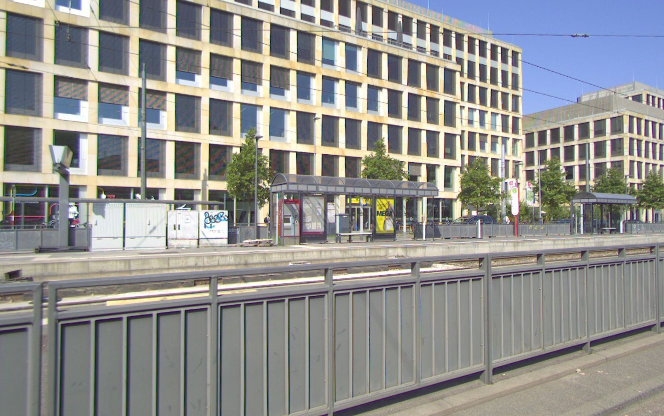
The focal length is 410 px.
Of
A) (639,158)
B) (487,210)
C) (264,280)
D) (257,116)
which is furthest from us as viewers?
(639,158)

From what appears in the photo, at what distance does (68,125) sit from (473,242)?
28.4 m

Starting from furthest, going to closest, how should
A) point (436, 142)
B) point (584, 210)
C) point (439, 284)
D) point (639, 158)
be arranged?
point (639, 158) → point (436, 142) → point (584, 210) → point (439, 284)

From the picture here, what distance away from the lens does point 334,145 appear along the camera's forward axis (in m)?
41.1

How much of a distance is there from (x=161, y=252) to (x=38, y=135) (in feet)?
77.2

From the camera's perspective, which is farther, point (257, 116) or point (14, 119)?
point (257, 116)

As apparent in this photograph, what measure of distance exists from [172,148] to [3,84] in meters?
11.4

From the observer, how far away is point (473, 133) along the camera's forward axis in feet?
221

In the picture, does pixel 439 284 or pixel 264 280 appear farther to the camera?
pixel 264 280

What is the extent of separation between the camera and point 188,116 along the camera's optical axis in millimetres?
34240

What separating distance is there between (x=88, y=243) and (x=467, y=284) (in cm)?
1345

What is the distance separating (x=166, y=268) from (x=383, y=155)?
26.2m

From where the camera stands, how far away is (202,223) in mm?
16649

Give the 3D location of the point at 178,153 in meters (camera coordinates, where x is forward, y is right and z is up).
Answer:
(33.84, -12.52, 4.24)

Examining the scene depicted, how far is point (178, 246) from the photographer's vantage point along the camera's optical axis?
50.6ft

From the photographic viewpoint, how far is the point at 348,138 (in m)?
42.2

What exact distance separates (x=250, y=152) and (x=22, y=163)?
51.2 ft

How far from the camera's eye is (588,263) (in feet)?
32.9

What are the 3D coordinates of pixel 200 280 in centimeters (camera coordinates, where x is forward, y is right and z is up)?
(1030, -325, -172)

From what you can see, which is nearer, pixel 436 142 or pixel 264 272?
pixel 264 272

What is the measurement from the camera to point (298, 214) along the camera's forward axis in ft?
62.1

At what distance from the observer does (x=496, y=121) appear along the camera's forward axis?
70.2m

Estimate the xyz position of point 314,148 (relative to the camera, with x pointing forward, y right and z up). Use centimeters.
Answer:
(3978, -167, 547)
